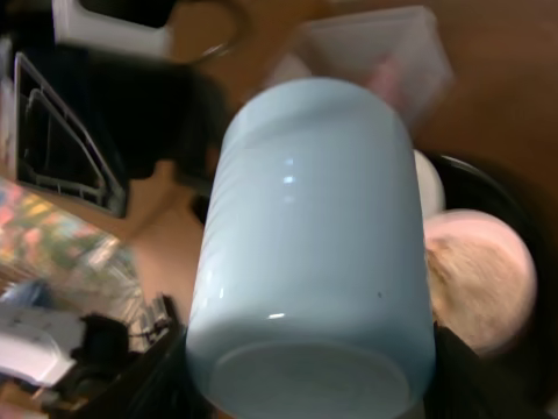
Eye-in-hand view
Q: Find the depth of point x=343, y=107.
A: It's roughly 113 mm from the lens.
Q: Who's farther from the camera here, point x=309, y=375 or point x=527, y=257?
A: Point x=527, y=257 sits farther back.
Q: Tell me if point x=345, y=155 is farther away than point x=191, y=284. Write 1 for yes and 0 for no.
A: 0
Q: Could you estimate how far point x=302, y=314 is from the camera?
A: Estimated at 78 mm.
